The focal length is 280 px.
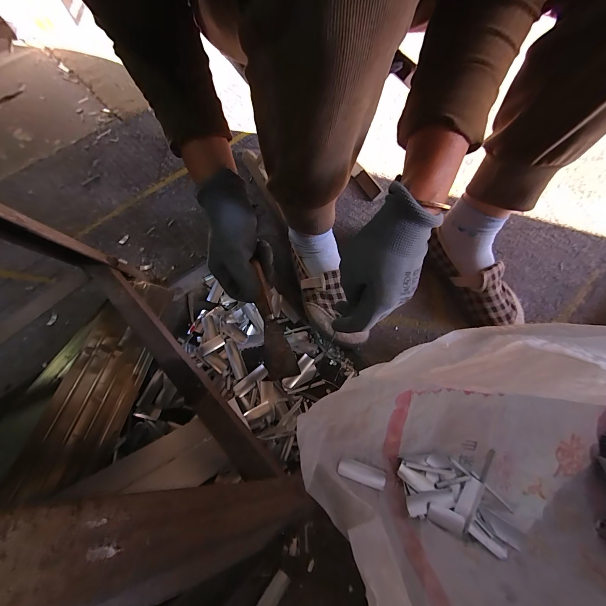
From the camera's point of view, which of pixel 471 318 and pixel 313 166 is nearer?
pixel 313 166

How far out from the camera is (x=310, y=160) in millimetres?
250

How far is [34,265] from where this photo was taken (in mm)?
589

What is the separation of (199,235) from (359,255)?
0.454 meters

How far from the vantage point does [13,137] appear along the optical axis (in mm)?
765

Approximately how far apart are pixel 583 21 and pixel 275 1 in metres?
0.294

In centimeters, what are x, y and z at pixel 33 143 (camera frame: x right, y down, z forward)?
(-72.1, -42.7, 75.6)

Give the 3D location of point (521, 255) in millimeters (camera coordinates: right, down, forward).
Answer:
(443, -97, 573)

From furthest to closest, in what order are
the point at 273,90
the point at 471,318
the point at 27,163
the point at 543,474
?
the point at 27,163
the point at 471,318
the point at 543,474
the point at 273,90

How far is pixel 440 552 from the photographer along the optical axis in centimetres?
31.9

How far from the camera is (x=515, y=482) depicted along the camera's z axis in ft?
1.203

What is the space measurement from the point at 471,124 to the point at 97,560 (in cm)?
36.8

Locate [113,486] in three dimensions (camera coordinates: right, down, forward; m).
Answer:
(-0.230, 0.222, 0.342)

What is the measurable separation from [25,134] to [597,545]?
143.6 centimetres

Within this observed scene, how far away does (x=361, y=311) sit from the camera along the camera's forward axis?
0.985ft

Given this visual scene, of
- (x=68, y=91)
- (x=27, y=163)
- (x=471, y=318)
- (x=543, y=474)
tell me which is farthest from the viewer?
(x=68, y=91)

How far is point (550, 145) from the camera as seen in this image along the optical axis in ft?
1.069

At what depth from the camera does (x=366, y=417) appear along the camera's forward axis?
34.5cm

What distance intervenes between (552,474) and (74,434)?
643 millimetres

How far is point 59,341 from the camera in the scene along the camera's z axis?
53.2 centimetres

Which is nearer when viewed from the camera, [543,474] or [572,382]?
[572,382]

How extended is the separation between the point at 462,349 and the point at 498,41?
0.892 feet

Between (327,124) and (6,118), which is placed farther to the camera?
(6,118)
